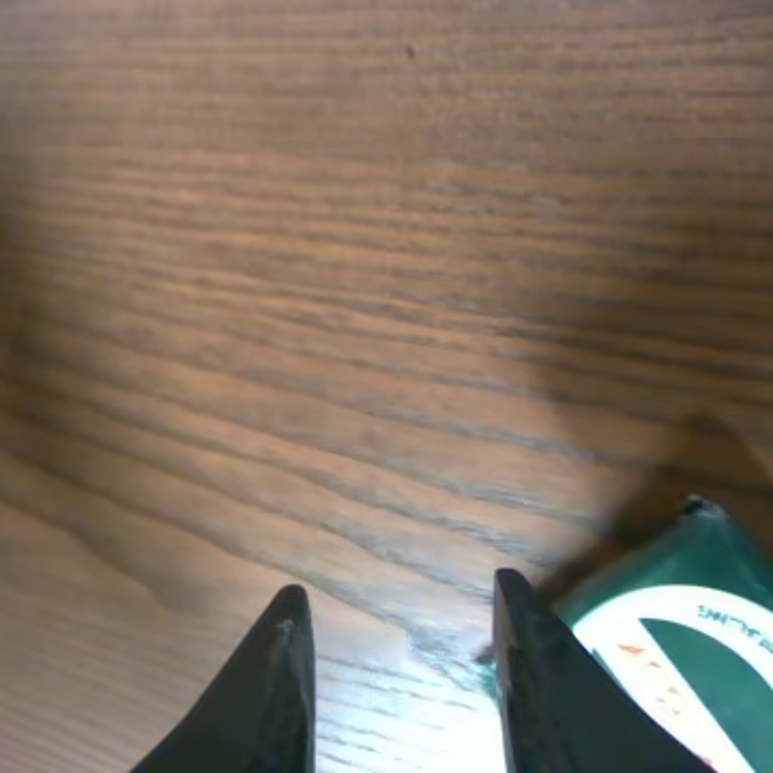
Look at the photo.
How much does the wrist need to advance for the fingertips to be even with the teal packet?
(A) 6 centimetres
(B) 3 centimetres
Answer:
B
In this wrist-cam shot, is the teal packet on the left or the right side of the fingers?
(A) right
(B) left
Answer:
A
